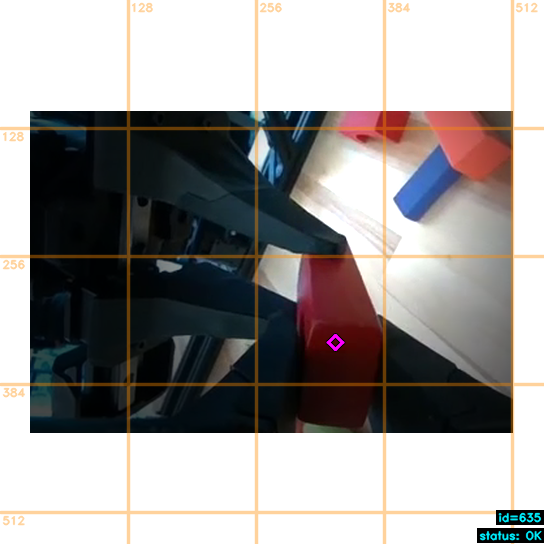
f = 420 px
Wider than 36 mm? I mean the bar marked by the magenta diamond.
No
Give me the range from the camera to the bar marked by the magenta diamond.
Approximately 84 mm
